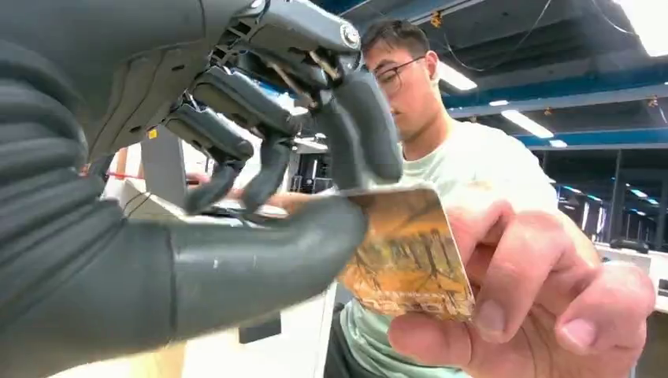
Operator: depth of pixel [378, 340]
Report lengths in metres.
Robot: Roughly 0.682 m.
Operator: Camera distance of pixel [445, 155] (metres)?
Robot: Roughly 0.632 m.
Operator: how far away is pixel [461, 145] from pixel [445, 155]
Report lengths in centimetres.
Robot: Roughly 3.5 cm.
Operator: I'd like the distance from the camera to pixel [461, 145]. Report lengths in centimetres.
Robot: Roughly 63.1 cm.
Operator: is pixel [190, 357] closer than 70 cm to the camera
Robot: Yes.
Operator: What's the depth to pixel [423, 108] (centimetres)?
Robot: Roughly 63.4 cm.
